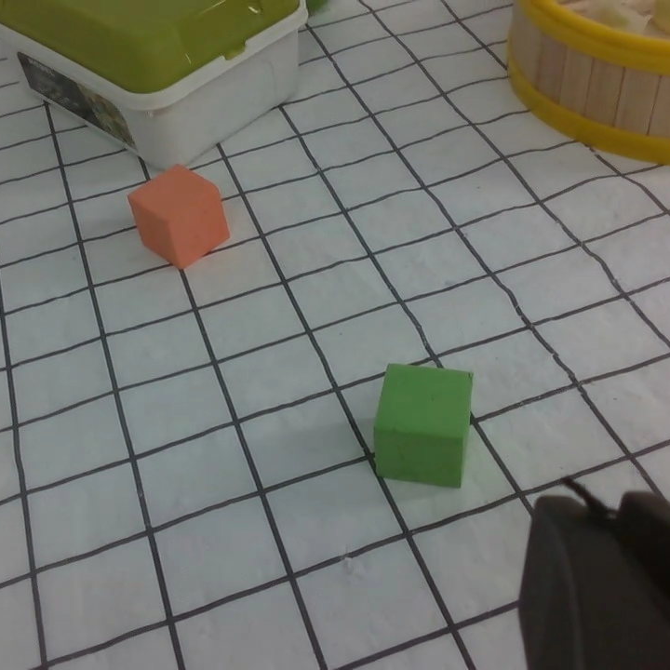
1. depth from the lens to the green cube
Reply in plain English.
The green cube sits about 32.2 centimeters away.
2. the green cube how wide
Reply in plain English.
3.6 centimeters wide.
